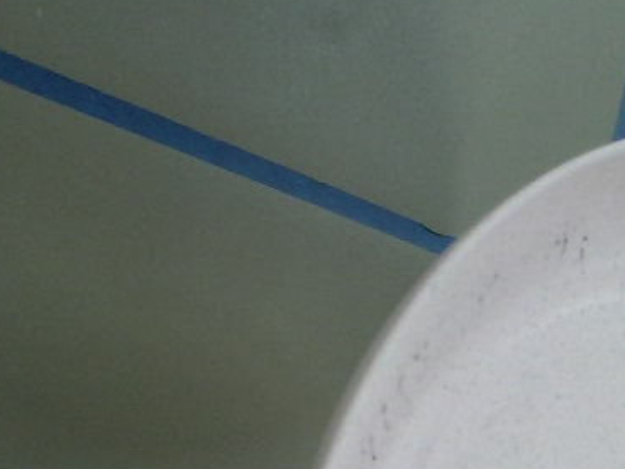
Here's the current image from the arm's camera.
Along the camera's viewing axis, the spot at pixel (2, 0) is 0.263 m out.
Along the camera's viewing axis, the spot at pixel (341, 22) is 0.330 m out.
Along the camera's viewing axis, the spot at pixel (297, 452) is 0.323 m out.
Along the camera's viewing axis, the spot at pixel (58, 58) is 0.273 m out.
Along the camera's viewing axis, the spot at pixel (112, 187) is 0.283 m out.
